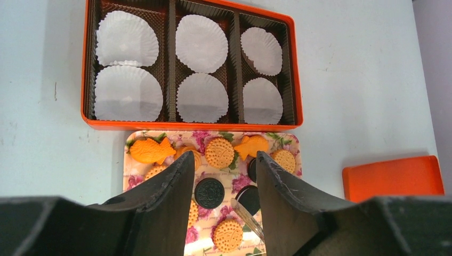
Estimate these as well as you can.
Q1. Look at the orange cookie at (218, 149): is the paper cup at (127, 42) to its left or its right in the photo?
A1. Left.

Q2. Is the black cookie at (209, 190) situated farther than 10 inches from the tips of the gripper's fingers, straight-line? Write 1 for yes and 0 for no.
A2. 0

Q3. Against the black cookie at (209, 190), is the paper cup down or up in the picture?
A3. Up.

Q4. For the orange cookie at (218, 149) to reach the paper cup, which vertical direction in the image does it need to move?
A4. Up.

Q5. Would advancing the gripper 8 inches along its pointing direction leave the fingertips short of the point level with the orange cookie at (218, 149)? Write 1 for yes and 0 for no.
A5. 0

